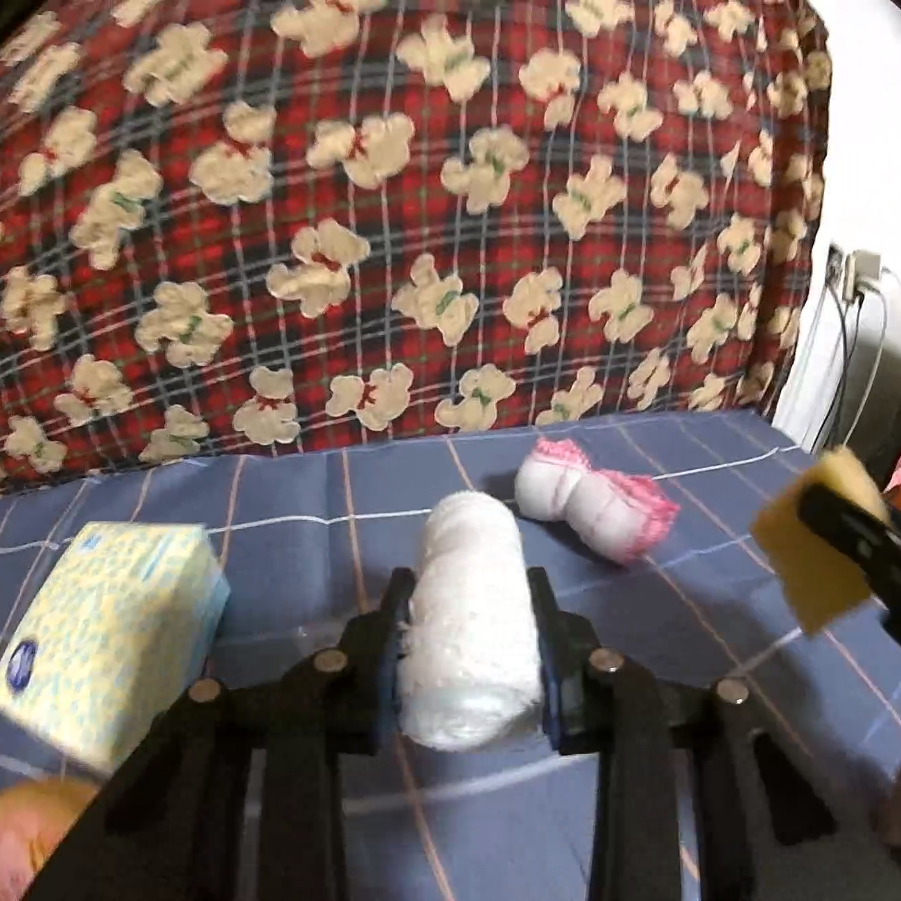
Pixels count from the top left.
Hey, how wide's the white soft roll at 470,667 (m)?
Approximately 0.028 m
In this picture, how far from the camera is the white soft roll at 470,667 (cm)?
Approximately 7.5 cm
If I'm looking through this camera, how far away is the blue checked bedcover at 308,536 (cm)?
Approximately 26.1 cm
